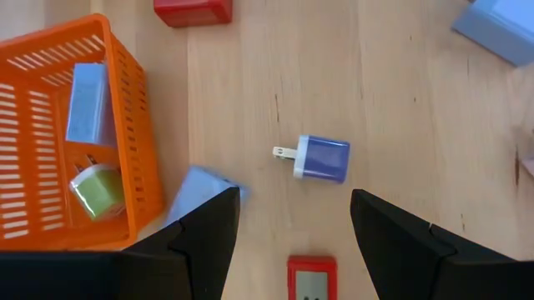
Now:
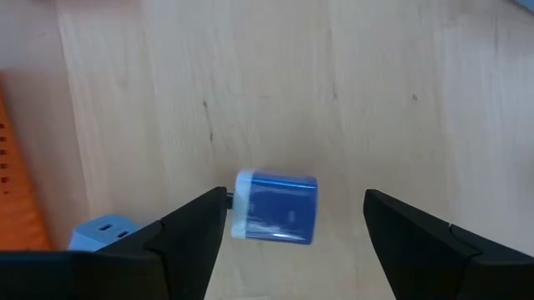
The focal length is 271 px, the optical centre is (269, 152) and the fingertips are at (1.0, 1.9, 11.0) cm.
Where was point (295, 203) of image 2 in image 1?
[335, 154]
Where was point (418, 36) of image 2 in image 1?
[417, 62]
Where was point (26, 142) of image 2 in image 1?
[153, 115]
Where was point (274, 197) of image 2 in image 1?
[322, 149]
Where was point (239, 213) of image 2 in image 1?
[299, 158]
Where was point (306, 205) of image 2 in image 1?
[342, 155]
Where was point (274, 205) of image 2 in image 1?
[322, 155]
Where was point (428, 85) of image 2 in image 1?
[423, 92]
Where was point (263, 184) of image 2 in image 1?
[315, 142]
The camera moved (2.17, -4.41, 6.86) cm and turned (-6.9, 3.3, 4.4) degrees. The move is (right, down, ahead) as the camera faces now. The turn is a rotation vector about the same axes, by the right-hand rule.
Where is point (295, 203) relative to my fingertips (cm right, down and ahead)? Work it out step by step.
Match in image 1: (335, 154)
Lens distortion: small
With the camera's turn undone = (335, 154) rotated by (6.9, -3.3, -4.4) degrees = (318, 117)
Shift in y = 117 − 203 = -86 px
Pixels from centre = 117 − 152 = -35 px
Depth = (focal length × move down − pixels from centre × move ahead) / shift = (271 × (-4.41) − (-35) × 6.86) / (-86) = (-1195.11 − (-240.1)) / (-86) = -955.01 / (-86) = 11.1 cm
Right of the camera = (x − centre x) × depth / focal length = (295 − 269) × 11.1 / 271 = 1.1 cm
Down from the camera = (y − centre y) × depth / focal length = (203 − 152) × 11.1 / 271 = 2.1 cm
From the fingertips = (right, down, depth) − fingertips = (1.1, 2.1, 11.1) − (1.0, 1.9, 11.0) = (0.1, 0.2, 0.1) cm
Is that point where the fingertips would close? yes
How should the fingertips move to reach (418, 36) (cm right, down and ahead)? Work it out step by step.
Match in image 1: (417, 62)
Lens distortion: small
With the camera's turn undone = (417, 62) rotated by (6.9, -3.3, -4.4) degrees = (396, 16)
Shift in x = 396 − 418 = -22 px
Pixels from centre = 396 − 269 = 127 px
Depth = (focal length × move right − pixels from centre × move ahead) / shift = (271 × 2.17 − 127 × 6.86) / (-22) = (588.07 − 871.22) / (-22) = -283.15 / (-22) = 12.9 cm
Right of the camera = (x − centre x) × depth / focal length = (418 − 269) × 12.9 / 271 = 7.1 cm
Down from the camera = (y − centre y) × depth / focal length = (36 − 152) × 12.9 / 271 = -5.5 cm
From the fingertips = (right, down, depth) − fingertips = (7.1, -5.5, 12.9) − (1.0, 1.9, 11.0) = (6.1, -7.4, 1.9) cm
Is that point where the fingertips would close? no
